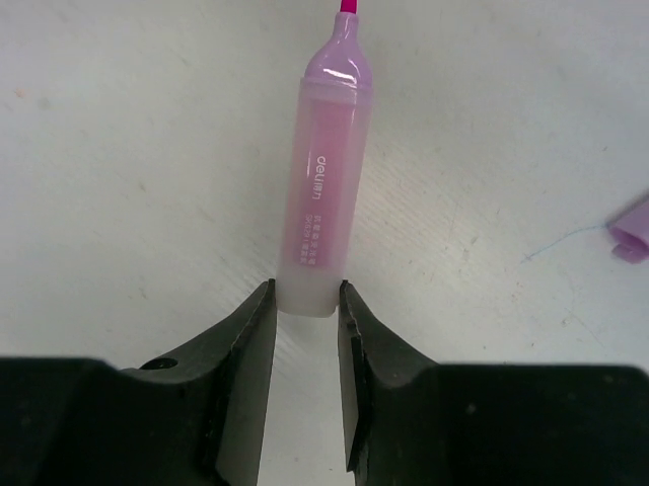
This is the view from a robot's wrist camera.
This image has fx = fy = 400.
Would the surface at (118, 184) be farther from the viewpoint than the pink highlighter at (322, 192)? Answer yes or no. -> Yes
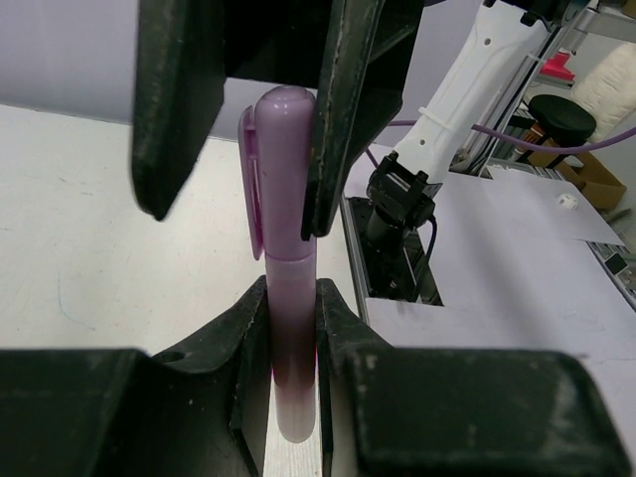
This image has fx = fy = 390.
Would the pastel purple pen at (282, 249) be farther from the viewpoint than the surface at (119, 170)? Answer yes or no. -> No
